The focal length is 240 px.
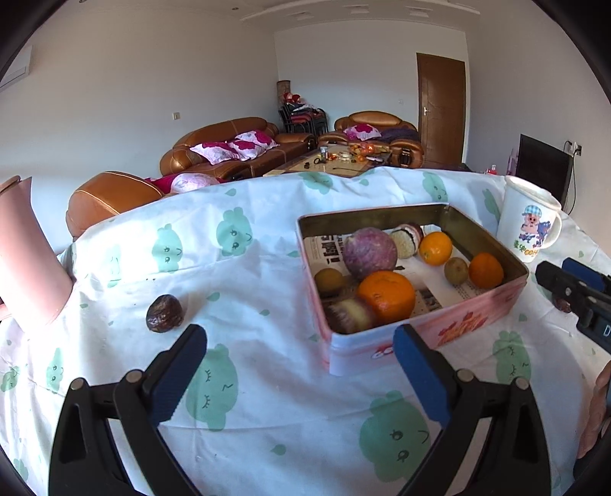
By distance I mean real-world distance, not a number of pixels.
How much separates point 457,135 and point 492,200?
14.100 ft

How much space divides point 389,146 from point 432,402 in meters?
3.369

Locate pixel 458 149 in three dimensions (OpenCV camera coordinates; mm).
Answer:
(2921, -2030, 3162)

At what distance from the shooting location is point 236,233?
271mm

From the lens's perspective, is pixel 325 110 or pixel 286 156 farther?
pixel 325 110

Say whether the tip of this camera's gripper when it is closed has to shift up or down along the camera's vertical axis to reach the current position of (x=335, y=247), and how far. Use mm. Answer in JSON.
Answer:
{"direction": "up", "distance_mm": 50}

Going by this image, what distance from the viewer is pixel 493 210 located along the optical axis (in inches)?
10.81

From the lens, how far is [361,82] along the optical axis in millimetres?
3126

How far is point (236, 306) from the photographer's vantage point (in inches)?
7.98

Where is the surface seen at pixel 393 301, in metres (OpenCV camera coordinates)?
(0.067, 0.029, 0.154)

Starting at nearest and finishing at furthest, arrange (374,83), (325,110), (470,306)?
(470,306), (374,83), (325,110)

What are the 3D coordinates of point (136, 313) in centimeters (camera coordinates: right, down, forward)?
(-17.6, 5.6, 20.4)

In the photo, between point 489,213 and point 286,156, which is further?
point 286,156

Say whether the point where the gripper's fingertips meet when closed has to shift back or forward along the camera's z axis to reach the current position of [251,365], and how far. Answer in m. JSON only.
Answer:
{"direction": "forward", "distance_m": 0.026}

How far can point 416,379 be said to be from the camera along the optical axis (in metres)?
0.076

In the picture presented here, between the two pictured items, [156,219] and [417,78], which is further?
[417,78]

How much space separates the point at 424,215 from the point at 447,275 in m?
0.097

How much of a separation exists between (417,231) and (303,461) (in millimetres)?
231

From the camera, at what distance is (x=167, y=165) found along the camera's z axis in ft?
6.741

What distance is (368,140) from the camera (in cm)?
294.1

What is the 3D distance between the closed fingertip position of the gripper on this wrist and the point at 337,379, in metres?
0.056

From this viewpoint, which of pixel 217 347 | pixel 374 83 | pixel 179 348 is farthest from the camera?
pixel 374 83

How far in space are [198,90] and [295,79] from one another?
2.164 metres

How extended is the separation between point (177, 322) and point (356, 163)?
5.984 ft

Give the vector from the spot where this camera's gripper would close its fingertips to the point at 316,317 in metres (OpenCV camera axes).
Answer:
(0.012, 0.003, 0.022)

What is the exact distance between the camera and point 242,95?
2911mm

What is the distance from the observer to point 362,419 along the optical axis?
117 mm
